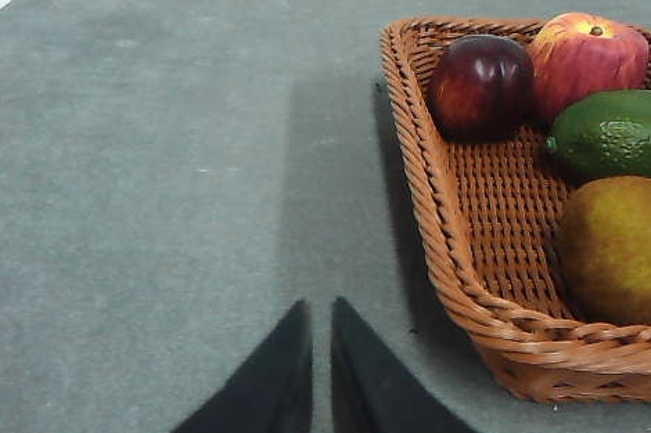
**Is the red apple rightward of where the gripper currently is?**
yep

**In gripper-forward terms, how far away is the dark purple fruit near 479,86 from the tips? Tell me briefly.**
Around 0.252 m forward.

**Is the gap between the fingertips and the green fruit near 628,133 smaller than 0.2 m?**
nope

**How far is the golden fruit from the end effector fingertips? Answer in a sentence.**
Distance is 0.181 m.

**Where does the dark purple fruit near 479,86 sit laterally compared with the fingertips? Tell me briefly.**
About 0.090 m to the right.

